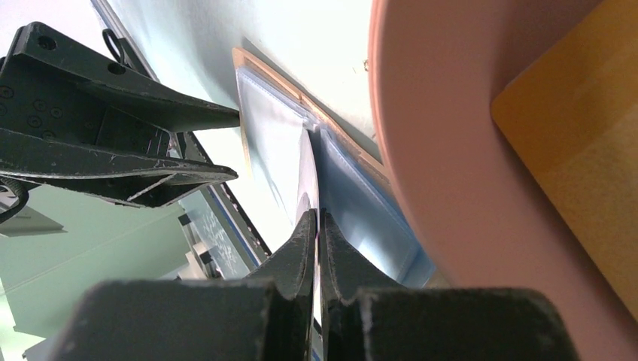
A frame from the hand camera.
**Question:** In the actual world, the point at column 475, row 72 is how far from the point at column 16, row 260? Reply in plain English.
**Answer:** As the crow flies, the point at column 475, row 72 to the point at column 16, row 260 is 72.7 inches.

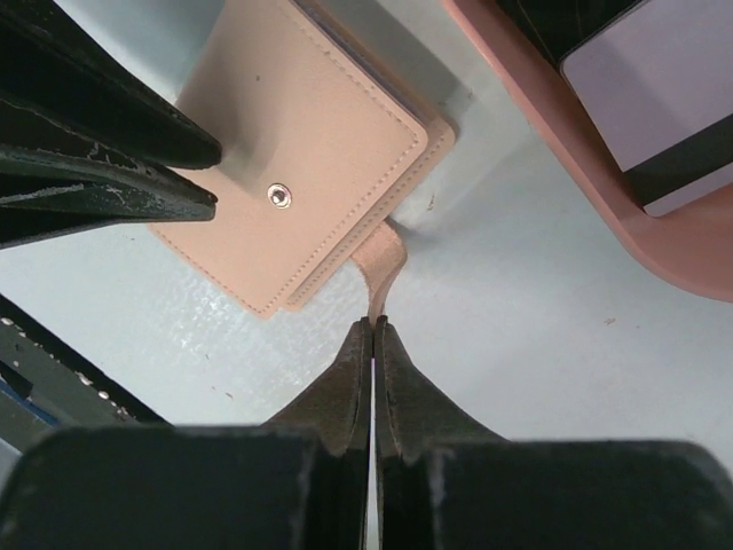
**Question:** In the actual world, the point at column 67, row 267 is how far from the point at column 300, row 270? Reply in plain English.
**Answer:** As the crow flies, the point at column 67, row 267 to the point at column 300, row 270 is 5.5 inches.

